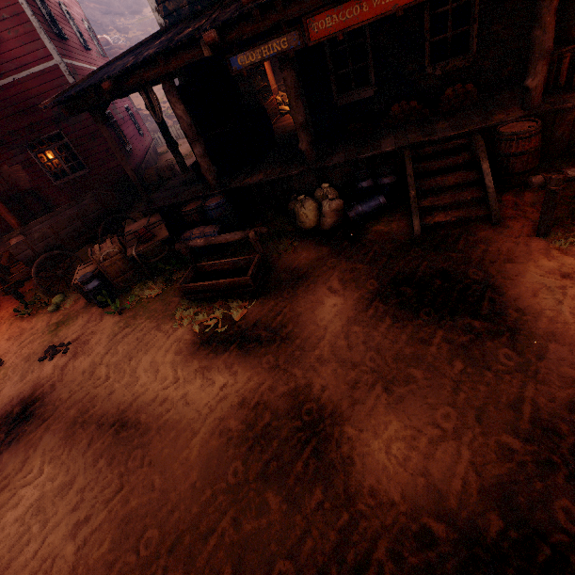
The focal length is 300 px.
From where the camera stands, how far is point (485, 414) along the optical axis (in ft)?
9.35

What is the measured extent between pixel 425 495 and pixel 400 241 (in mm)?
3868

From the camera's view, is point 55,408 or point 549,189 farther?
point 55,408

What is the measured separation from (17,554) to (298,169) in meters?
7.19

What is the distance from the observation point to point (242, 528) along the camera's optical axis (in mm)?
2756

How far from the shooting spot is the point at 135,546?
291 cm

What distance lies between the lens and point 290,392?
12.1 ft

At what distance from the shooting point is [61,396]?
493 cm

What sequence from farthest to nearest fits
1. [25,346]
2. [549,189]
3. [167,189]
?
[167,189]
[25,346]
[549,189]

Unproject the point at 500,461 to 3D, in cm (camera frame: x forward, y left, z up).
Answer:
(255, -181, -148)

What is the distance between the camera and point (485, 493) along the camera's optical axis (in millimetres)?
2427

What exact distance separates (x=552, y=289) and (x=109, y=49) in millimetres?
46584

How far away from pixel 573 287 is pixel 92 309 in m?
8.60

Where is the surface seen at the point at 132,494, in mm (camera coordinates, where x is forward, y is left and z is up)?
(3317, 1724, -2298)

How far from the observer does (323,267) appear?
17.7ft

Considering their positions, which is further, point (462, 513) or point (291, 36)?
point (291, 36)

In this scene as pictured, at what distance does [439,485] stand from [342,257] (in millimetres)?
3704

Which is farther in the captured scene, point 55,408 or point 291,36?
point 291,36

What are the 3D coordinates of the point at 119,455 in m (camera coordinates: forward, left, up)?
(3.75, 2.10, -2.10)

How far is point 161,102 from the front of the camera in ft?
96.5

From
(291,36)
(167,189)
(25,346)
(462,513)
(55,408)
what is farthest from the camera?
(167,189)

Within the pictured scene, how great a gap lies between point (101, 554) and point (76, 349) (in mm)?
3980

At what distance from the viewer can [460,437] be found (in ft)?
9.10
